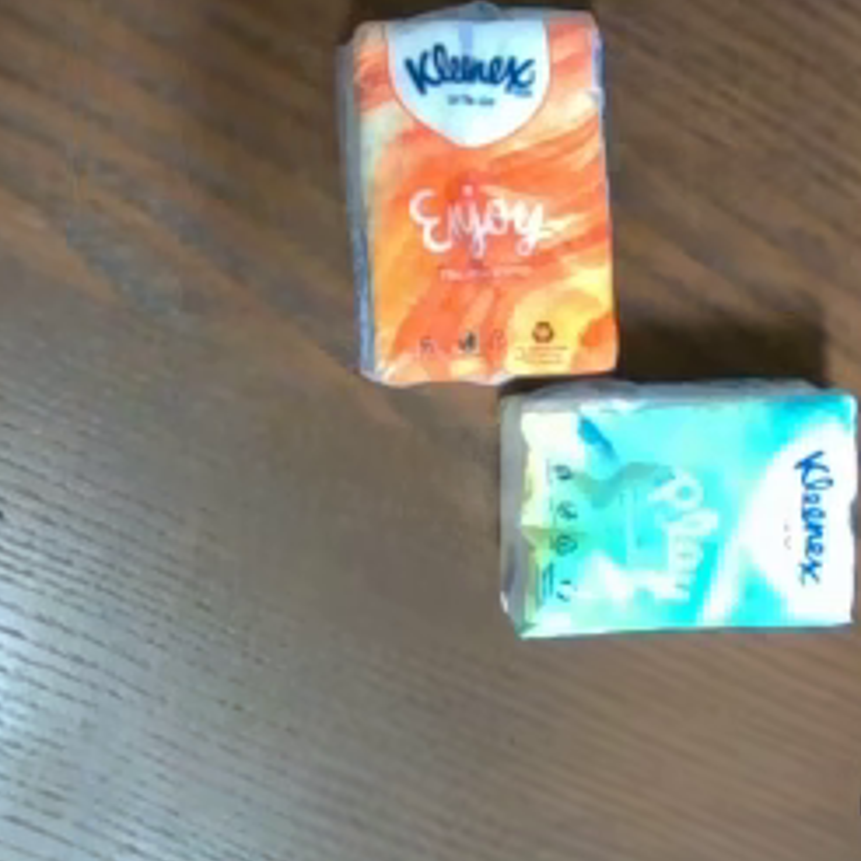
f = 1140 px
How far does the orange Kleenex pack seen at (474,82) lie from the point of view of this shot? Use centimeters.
It's roughly 22.9 cm from the lens.
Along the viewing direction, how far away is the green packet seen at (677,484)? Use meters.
Maybe 0.237 m.
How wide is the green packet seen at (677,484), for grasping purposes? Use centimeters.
Probably around 5.1 cm.
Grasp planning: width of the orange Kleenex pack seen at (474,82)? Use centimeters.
I'd estimate 5.3 cm.
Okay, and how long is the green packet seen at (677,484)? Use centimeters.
Roughly 7.3 cm.
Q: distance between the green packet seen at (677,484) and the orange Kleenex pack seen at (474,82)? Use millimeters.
Around 93 mm.
